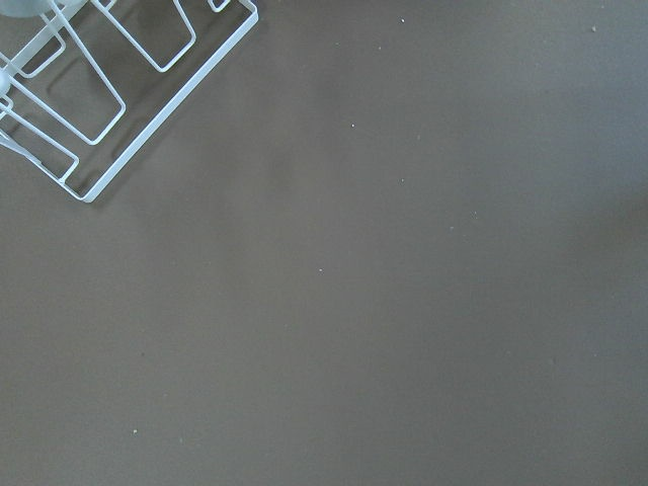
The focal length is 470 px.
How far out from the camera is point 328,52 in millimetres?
425

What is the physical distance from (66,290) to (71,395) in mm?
87

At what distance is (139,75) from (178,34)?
0.166ft

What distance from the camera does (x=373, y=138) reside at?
41.8 centimetres

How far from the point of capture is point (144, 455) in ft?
1.258

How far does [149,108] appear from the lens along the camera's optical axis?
0.412 meters

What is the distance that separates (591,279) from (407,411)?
0.199 meters

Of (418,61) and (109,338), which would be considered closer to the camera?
(109,338)

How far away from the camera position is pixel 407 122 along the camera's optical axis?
0.421 meters

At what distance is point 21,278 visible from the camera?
15.51 inches

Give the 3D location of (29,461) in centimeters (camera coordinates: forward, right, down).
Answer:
(37.9, -23.9, 17.5)

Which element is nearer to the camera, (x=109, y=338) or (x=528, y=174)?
(x=109, y=338)

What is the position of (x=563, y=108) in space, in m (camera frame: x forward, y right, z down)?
(0.428, 0.218, -0.125)

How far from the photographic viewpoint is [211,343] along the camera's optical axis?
0.395 meters

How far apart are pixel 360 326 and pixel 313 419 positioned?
8.7cm

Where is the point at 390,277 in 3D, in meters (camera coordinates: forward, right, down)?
(0.407, 0.057, 0.028)

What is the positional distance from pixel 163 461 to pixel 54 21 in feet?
1.251

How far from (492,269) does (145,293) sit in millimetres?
298

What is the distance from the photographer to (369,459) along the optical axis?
1.282 feet

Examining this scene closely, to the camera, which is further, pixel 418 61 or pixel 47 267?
pixel 418 61

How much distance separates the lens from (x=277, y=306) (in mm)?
400
